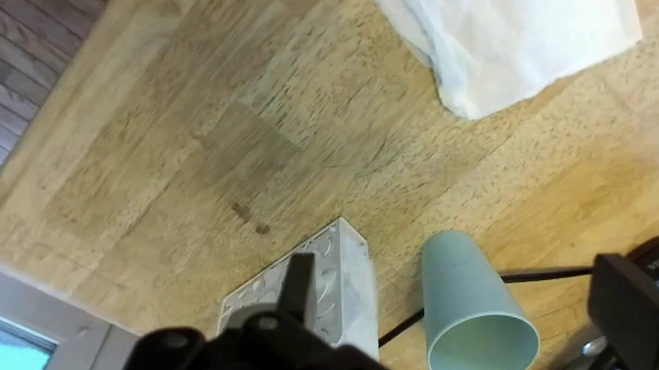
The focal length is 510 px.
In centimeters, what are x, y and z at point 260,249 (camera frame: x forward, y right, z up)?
(49.1, -6.6, -6.2)

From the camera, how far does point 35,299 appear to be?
1.53 meters

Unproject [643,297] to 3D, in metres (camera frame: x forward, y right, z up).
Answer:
(0.125, 0.080, -0.029)

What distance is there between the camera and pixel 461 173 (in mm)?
452

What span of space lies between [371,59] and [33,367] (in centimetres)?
146.4

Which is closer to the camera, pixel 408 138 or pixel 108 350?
pixel 408 138

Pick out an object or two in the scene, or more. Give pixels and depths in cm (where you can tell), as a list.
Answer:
- cup [470,306]: 36.9 cm
- cord [546,275]

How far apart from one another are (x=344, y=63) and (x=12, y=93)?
1.25m

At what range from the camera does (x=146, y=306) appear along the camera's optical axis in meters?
0.53

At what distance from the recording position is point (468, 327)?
0.44m

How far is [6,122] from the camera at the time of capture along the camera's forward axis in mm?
1392

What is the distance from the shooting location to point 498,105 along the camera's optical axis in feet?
1.34

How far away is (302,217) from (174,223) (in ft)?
0.38

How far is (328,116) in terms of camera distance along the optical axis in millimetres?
422

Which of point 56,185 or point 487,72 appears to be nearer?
point 487,72

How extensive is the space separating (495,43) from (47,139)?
0.36m

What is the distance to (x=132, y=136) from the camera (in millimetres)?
428
